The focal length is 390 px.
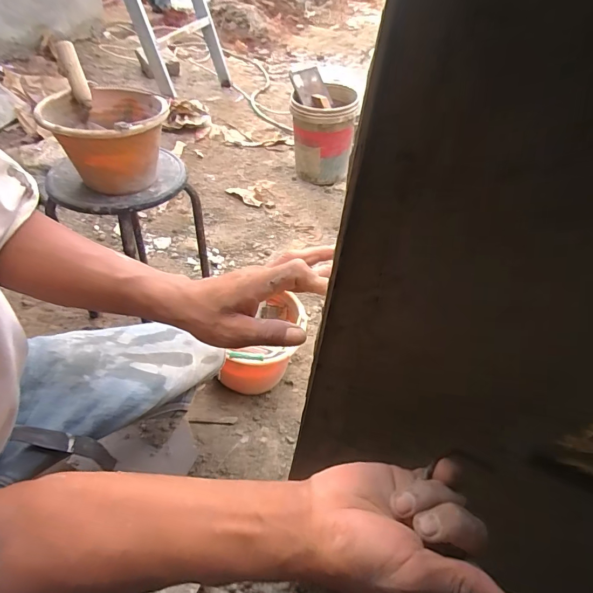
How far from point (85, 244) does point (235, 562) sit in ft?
1.076

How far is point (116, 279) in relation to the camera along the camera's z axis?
14.99 inches

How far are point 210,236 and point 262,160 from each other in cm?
65.8

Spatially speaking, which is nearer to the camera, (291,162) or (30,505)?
(30,505)

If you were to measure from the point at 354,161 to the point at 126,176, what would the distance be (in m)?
0.746

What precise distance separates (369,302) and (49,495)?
27.9cm

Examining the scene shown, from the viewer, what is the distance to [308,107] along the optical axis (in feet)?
5.665

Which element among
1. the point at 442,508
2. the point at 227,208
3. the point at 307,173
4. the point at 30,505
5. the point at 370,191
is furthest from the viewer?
the point at 307,173

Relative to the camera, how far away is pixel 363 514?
0.251 metres

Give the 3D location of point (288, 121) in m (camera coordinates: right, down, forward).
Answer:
(-0.046, -1.027, 2.314)

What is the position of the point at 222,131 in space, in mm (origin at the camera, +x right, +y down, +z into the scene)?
(-405, -906, 2167)

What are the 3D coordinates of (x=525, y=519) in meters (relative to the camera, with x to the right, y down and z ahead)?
(0.255, 0.247, 0.437)

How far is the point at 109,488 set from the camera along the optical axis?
300 mm

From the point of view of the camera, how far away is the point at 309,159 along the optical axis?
1837mm

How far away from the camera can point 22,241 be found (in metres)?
0.392

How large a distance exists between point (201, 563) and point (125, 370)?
14.85 inches

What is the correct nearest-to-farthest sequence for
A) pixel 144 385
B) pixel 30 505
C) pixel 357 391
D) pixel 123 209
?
pixel 30 505 → pixel 357 391 → pixel 144 385 → pixel 123 209

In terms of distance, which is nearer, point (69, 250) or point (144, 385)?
point (69, 250)

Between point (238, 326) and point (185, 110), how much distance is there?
6.864 feet

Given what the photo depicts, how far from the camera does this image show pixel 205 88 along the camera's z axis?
2.557m

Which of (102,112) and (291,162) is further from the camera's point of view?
(291,162)

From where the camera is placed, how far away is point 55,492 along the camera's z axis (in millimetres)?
298

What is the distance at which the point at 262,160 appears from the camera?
2.015 m
